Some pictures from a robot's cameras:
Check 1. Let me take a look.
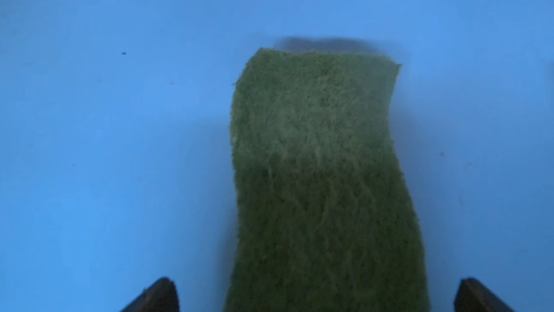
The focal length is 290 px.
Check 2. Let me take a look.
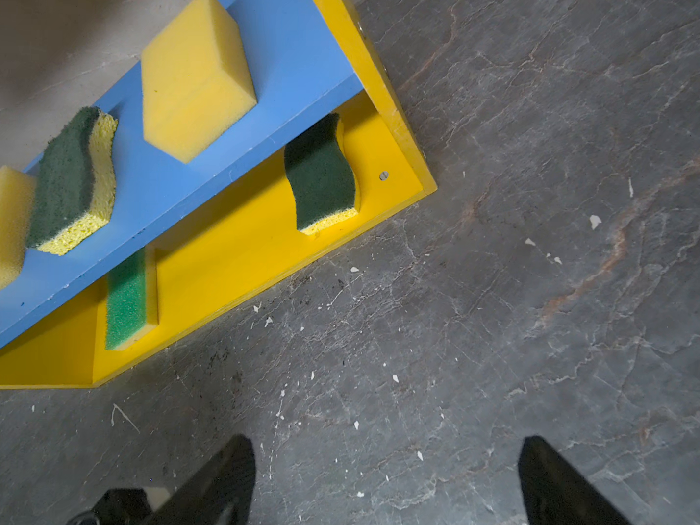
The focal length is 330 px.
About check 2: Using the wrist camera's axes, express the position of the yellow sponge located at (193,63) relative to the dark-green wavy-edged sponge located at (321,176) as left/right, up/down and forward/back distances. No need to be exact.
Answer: 6 centimetres left, 4 centimetres up and 12 centimetres back.
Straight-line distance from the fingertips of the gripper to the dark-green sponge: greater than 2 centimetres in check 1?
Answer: Nope.
